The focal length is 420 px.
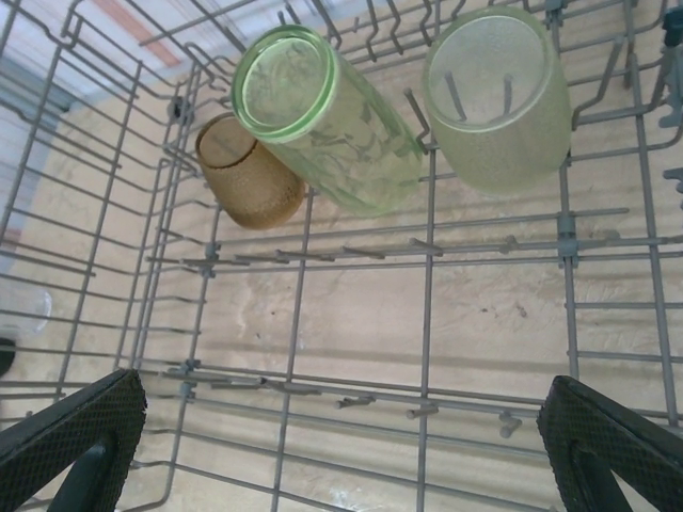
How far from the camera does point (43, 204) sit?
673 millimetres

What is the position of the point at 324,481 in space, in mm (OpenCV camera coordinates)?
(-11, 178, 325)

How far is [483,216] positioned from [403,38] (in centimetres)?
21.1

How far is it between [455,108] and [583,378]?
0.194 meters

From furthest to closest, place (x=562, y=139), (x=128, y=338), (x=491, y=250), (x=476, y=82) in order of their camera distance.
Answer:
(x=128, y=338)
(x=491, y=250)
(x=562, y=139)
(x=476, y=82)

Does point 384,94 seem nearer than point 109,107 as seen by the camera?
Yes

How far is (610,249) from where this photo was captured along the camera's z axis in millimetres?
281

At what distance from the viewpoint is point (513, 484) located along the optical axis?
267 millimetres

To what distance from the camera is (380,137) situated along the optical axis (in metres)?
0.254

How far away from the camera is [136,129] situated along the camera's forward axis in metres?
0.604

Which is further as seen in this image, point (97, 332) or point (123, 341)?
point (97, 332)

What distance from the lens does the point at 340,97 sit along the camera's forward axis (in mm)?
212

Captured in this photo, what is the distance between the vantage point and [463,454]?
0.286 metres

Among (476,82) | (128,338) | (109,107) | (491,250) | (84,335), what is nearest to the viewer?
(476,82)

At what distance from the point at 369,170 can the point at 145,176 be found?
40.8 centimetres

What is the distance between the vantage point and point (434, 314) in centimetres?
32.4

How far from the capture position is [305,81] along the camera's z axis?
0.689 feet

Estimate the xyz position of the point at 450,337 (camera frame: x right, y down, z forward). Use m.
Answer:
(0.084, 0.063, 0.314)

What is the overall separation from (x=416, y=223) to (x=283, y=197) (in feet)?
0.371

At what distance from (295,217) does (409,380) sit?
19.0cm

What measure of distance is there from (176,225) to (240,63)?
0.313 meters

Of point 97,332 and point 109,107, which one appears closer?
point 97,332

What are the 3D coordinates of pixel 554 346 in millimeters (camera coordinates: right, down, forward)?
(144, 62, 280)
